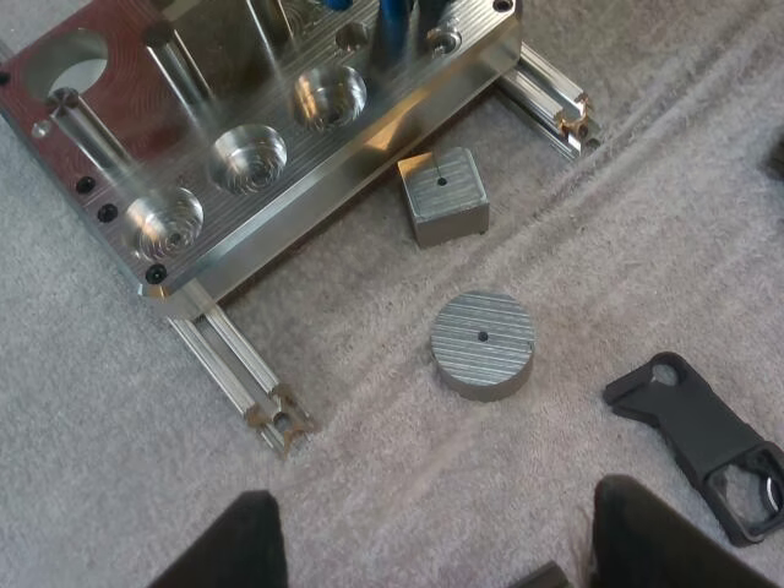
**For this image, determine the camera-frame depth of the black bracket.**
It's 13.5 inches away.

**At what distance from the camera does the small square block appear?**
It's about 15.2 inches away.

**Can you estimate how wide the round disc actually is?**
About 1.9 inches, judging by the image.

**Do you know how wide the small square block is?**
About 1.6 inches, judging by the image.

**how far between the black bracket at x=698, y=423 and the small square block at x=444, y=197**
The distance is about 6.5 inches.

